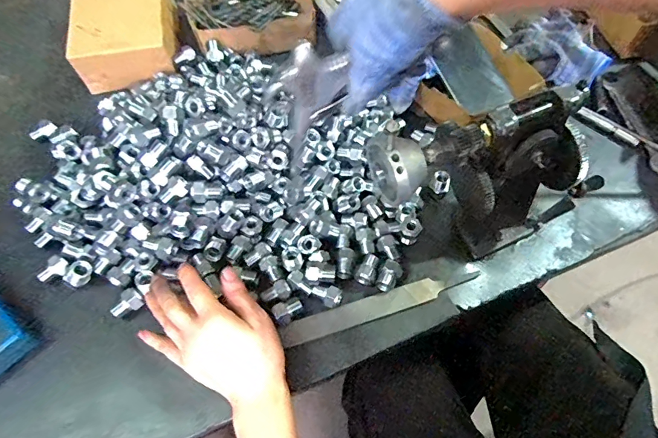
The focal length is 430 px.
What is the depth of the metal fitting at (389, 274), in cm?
44.7
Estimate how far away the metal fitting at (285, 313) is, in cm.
42.4
